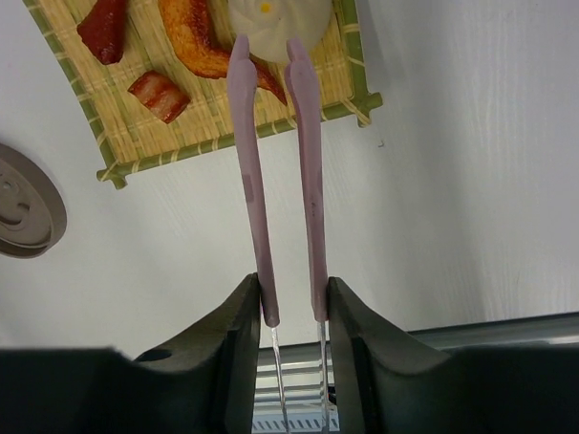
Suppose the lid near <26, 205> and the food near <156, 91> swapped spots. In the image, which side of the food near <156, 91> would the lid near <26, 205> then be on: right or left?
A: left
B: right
B
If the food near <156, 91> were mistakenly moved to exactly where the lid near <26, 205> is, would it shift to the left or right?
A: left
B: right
A
